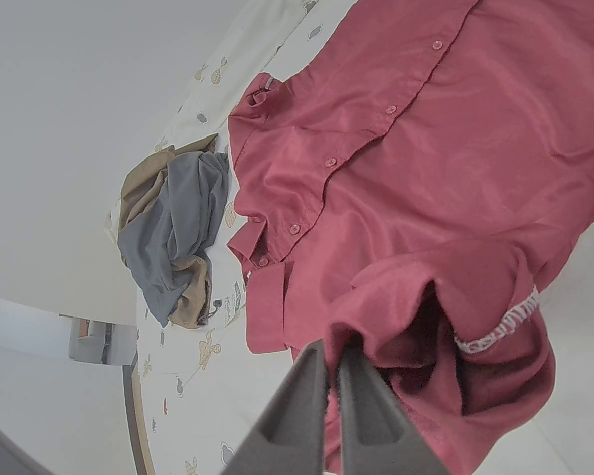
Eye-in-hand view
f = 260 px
<question>How far back from pixel x=429, y=125 is pixel x=238, y=91 along the optical axis?
1. 11.9 inches
2. 17.2 inches
3. 8.2 inches
4. 5.7 inches</question>
<answer>2</answer>
<question>Depth to pixel x=383, y=1, please.
1. 11.5 inches
2. 22.2 inches</question>
<answer>1</answer>
<question>camera distance: pixel x=567, y=175 less than pixel x=377, y=242?
1. No
2. Yes</question>
<answer>2</answer>
<question>Checking: how far is pixel x=283, y=20 from my camera right now?
1. 10.2 inches
2. 41.6 inches
3. 5.1 inches
4. 20.6 inches</question>
<answer>4</answer>
